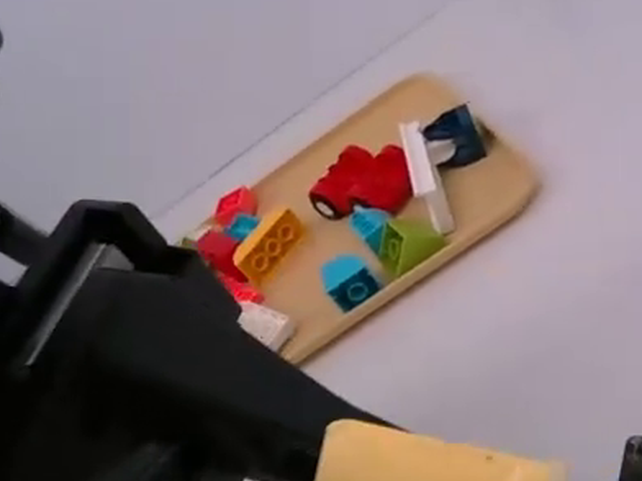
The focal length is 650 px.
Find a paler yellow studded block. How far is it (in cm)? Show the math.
Location: (280, 229)
Opposite edges: (244, 272), (294, 214)
Apparent size = sqrt((294 - 244)^2 + (272 - 214)^2) = 77 px
Real size: about 6.2 cm
Depth = focal length * real size / apparent size = 650 * 6.2 / 77 = 52.3 cm
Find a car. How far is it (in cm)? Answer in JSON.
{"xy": [370, 180], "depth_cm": 48.5}
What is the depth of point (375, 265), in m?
0.46
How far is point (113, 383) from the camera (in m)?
0.11
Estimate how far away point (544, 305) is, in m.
0.35
